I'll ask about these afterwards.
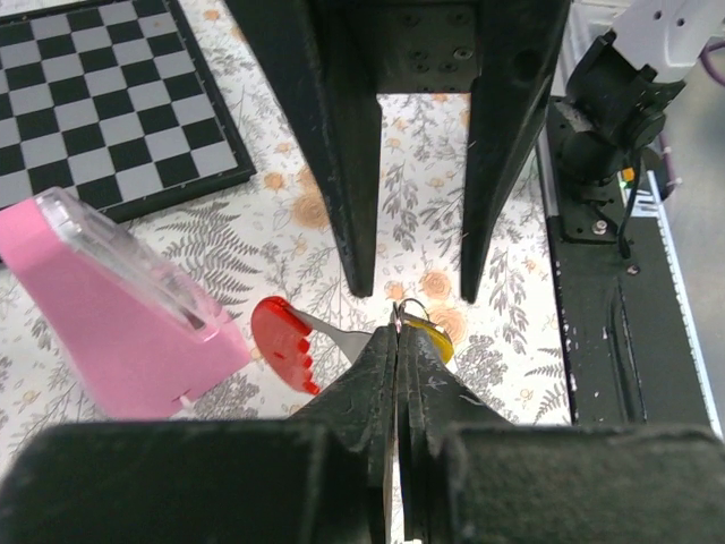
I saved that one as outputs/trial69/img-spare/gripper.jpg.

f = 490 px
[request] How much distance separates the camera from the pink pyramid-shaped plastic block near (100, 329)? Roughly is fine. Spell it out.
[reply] twenty-nine centimetres
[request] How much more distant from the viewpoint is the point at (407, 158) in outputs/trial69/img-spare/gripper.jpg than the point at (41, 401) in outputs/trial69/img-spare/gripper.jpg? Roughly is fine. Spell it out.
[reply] twelve centimetres
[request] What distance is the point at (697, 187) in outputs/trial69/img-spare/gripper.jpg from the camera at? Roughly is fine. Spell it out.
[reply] fifty-one centimetres
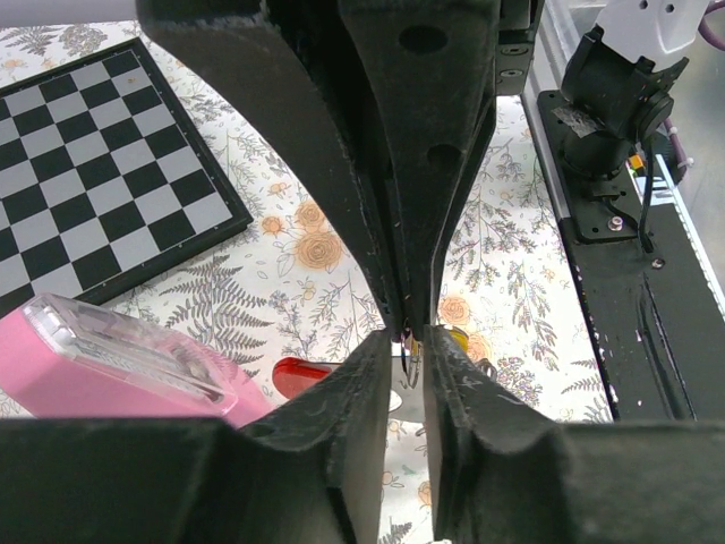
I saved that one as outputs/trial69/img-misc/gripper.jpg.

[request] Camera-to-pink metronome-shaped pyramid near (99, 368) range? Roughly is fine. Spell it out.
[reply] twenty-five centimetres
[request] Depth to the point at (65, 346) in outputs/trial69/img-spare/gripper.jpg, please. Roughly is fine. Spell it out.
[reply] twenty-nine centimetres
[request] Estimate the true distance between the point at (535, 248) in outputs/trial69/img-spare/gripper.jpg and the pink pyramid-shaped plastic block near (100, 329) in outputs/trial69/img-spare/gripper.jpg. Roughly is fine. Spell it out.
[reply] thirty-seven centimetres
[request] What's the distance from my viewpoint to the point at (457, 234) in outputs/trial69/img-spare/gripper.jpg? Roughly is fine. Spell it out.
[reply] forty-eight centimetres
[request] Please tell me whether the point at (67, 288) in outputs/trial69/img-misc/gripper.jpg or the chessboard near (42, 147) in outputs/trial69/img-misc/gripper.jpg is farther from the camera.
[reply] the chessboard near (42, 147) in outputs/trial69/img-misc/gripper.jpg
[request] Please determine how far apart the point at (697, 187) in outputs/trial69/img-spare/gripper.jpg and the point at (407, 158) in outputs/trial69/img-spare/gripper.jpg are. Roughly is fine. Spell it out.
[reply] thirty-three centimetres
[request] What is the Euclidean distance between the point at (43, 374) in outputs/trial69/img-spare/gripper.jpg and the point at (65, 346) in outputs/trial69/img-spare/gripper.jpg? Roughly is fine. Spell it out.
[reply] sixteen centimetres
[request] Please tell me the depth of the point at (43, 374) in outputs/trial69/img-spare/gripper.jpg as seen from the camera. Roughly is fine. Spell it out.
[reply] forty-two centimetres
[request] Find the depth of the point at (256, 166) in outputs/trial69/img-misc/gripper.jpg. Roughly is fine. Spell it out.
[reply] fifty-three centimetres
